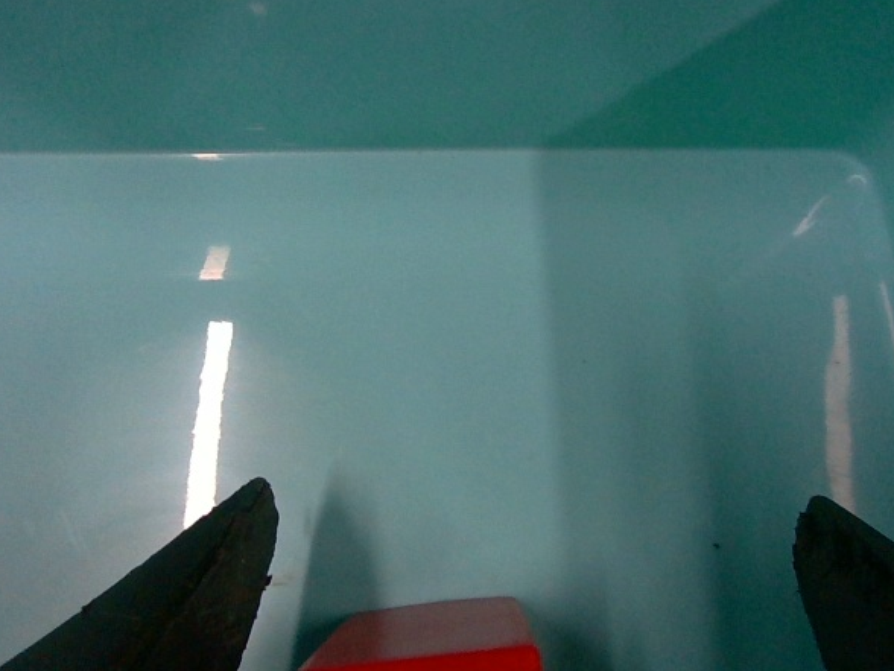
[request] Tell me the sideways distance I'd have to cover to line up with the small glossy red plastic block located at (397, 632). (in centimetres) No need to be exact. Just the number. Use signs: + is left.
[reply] 2
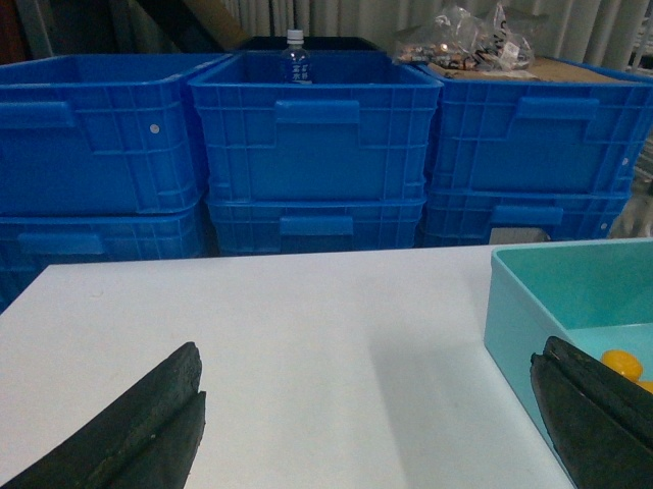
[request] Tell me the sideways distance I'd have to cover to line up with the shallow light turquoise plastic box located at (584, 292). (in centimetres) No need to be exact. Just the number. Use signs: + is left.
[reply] -23
